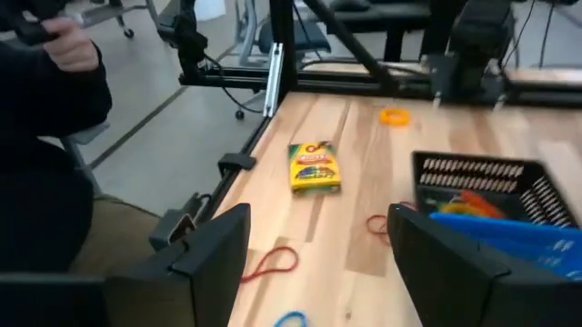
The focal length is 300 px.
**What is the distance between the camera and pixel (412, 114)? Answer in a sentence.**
I'd say 55.6cm.

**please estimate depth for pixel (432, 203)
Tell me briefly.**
38.8cm.

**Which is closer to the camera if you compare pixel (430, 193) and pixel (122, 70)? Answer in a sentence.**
Pixel (430, 193) is in front.

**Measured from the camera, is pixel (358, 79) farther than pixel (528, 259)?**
yep

